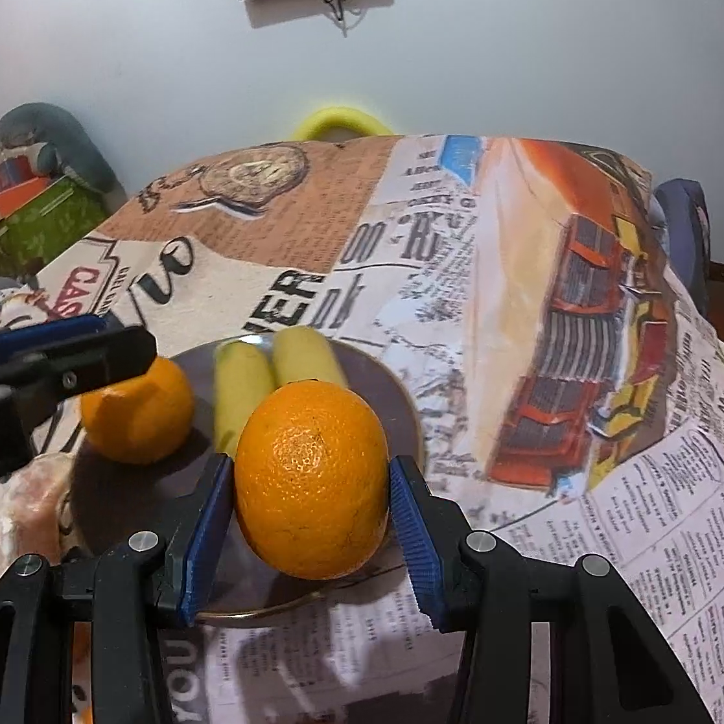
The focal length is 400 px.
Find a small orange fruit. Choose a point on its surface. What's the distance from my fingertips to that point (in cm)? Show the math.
Where the fingertips would meet: pixel (311, 478), depth ≈ 12.9 cm
Small orange fruit: pixel (310, 469), depth ≈ 10.2 cm
Ahead = object depth - fingertip depth = 10.2 - 12.9 = -2.7 cm
Right of the fingertips ≈ 0.0 cm
Down from the fingertips ≈ -1.0 cm
Total distance = √(ahead² + right² + down²) = √((-2.7)² + 0.0² + (-1.0)²) = 2.9 cm
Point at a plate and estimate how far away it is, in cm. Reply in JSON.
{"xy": [116, 498], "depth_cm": 19.3}
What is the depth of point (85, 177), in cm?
121.4
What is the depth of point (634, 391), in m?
0.18
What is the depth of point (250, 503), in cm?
10.5
